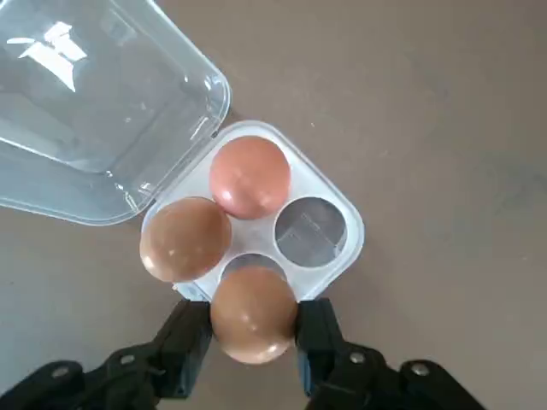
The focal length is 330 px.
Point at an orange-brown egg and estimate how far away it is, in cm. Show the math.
Position in the image: (253, 305)
Endpoints: (253, 266), (253, 363)
Span in pixels = 363 - 266 = 97 px
Real span ~ 3.6 cm
Distance = focal length * real span / span in pixels = 330 * 3.6 / 97 = 12.2 cm
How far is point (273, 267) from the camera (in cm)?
19.0
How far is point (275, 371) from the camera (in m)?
0.232
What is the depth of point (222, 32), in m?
0.203
